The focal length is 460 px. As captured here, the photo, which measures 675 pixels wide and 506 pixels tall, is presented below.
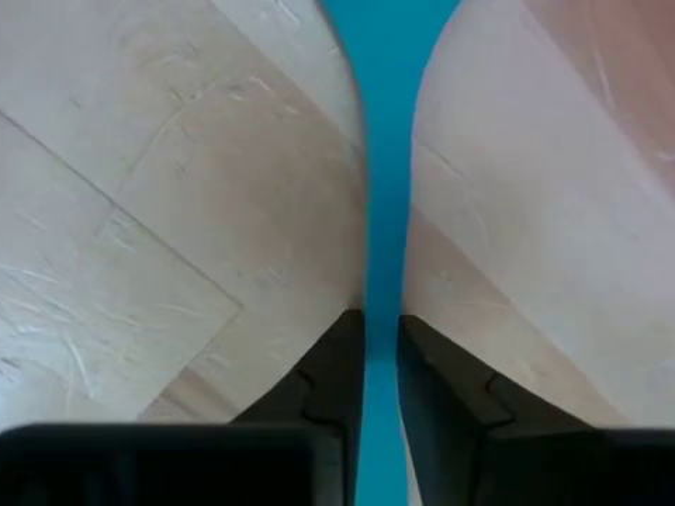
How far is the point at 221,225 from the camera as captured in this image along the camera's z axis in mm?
100

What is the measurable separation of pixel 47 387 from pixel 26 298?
23 millimetres

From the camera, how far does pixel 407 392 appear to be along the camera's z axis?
9.2 centimetres

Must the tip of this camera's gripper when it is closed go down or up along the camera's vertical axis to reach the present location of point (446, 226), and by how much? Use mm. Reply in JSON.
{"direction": "up", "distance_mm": 25}

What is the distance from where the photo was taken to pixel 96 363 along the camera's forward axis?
0.355 ft

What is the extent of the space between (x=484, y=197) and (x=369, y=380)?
5.2cm

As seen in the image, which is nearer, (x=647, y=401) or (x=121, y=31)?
(x=121, y=31)

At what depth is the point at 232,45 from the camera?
8.9 cm

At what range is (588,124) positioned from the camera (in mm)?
100

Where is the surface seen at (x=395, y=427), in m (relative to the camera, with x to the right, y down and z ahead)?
(0.015, 0.046, 0.119)

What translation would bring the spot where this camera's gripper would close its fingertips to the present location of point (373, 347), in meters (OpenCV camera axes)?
(-0.003, 0.004, 0.003)

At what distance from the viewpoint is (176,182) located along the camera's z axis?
3.81 inches

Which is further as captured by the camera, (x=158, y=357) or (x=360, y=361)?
(x=158, y=357)

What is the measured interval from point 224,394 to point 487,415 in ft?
0.239

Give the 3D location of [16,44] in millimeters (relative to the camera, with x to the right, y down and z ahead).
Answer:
(-61, -39, 86)

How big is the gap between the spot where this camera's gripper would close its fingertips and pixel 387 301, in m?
0.008

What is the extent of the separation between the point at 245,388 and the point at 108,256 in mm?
45

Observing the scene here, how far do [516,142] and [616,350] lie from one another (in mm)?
63

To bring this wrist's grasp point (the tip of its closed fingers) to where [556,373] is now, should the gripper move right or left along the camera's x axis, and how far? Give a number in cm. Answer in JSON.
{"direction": "right", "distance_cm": 4.6}

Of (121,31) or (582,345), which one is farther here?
(582,345)

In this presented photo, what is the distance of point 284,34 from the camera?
3.53 inches

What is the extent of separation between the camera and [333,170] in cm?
9.9

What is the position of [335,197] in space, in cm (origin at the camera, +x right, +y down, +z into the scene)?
(0.0, -1.2, 10.1)

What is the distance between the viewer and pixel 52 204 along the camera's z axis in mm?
96

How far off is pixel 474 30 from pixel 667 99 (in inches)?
1.84
